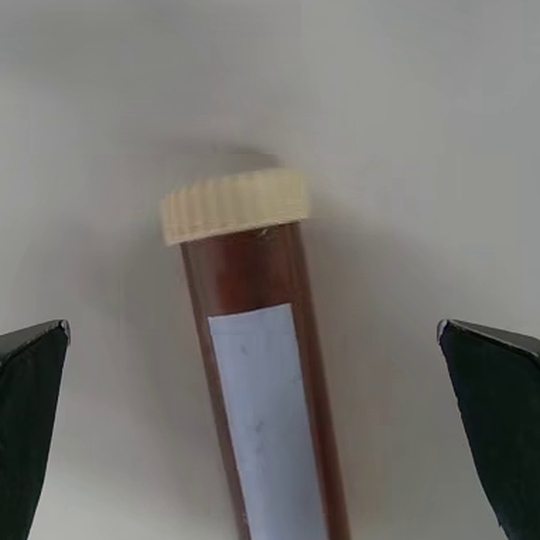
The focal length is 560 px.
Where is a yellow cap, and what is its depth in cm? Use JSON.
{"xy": [265, 198], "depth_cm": 11.3}
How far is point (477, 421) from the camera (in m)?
0.09
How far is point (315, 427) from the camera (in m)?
0.12
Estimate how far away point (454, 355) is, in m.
0.10
